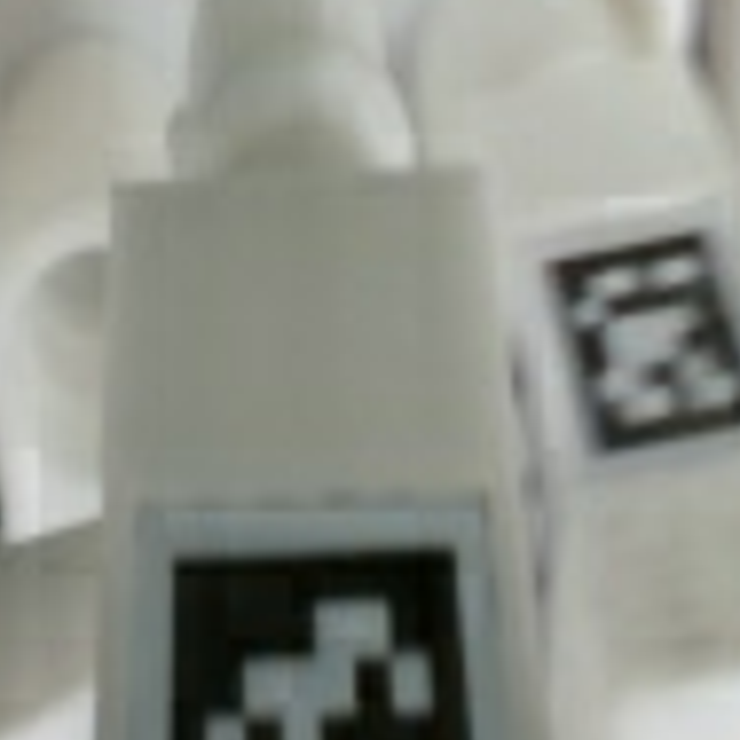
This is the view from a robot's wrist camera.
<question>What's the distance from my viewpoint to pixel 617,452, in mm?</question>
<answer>Approx. 137 millimeters.</answer>
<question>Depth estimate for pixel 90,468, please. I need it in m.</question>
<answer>Approx. 0.184 meters.</answer>
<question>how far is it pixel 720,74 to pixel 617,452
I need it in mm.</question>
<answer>Approx. 63 millimeters.</answer>
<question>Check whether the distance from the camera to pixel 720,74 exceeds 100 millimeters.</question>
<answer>Yes.</answer>
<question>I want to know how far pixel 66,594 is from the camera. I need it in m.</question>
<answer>Approx. 0.210 meters.</answer>
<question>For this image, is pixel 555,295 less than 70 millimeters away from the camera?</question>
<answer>No.</answer>
